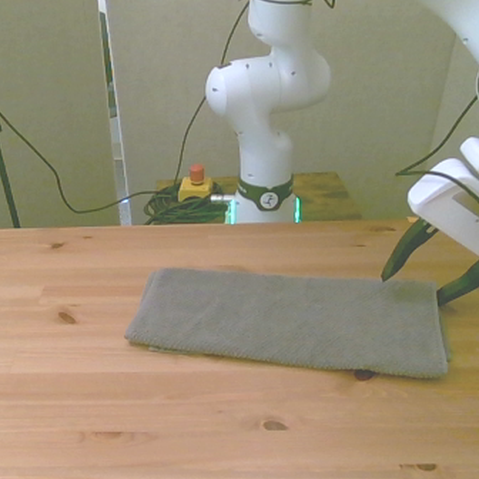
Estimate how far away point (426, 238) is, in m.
0.70
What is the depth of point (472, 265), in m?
0.73
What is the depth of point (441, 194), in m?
0.66
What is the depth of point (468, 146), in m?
0.65
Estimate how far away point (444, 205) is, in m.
0.67
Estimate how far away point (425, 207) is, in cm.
66.7
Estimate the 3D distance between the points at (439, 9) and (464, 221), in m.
0.29
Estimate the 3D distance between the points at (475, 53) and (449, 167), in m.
0.21
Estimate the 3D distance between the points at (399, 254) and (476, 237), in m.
0.09
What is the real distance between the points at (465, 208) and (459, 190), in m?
0.03
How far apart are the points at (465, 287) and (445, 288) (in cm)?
2.6
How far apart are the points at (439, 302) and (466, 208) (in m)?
0.15
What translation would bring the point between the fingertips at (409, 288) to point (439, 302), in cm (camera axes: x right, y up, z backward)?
3.9, -1.9, 0.4
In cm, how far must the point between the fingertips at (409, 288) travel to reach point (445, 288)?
4.8
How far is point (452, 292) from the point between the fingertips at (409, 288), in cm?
5.3
